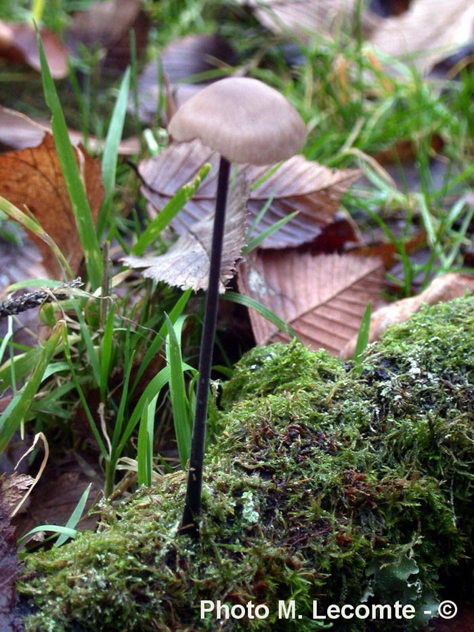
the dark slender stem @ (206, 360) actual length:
7.9 cm
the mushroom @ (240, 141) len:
9.1 cm
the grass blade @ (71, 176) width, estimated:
0.5 cm
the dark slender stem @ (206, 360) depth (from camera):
20.7 cm
